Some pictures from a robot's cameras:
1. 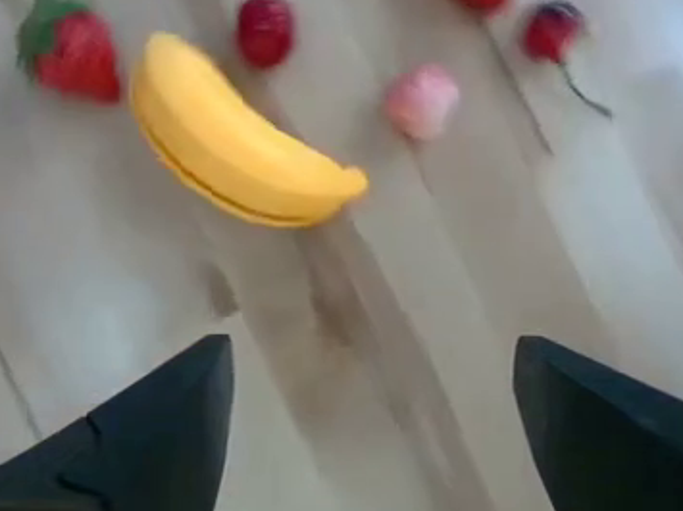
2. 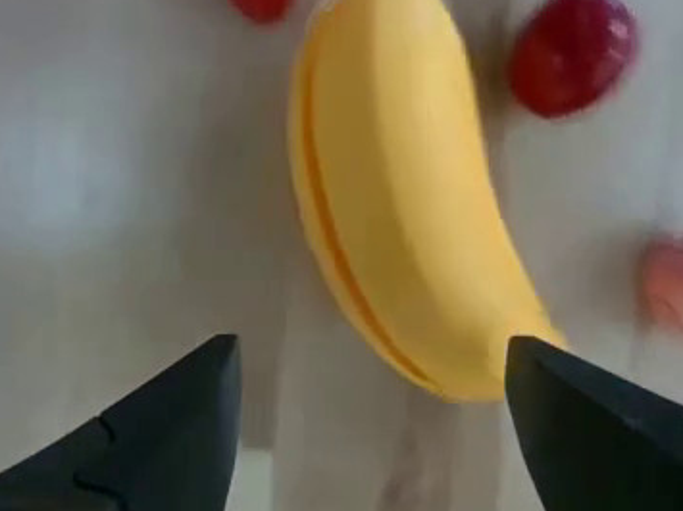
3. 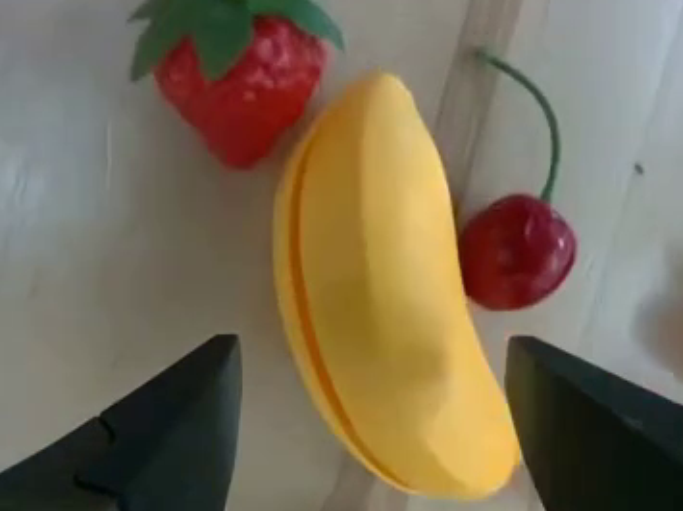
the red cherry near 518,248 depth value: 13.2 cm
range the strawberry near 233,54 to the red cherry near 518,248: 7.0 cm
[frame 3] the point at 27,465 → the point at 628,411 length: 6.8 cm
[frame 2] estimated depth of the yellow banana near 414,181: 10.9 cm
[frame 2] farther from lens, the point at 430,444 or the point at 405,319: the point at 430,444
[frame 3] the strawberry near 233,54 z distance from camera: 10.0 cm
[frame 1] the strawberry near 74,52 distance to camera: 21.2 cm
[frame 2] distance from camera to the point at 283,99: 13.1 cm
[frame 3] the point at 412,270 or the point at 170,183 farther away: the point at 170,183
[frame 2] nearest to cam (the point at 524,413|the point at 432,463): the point at 524,413
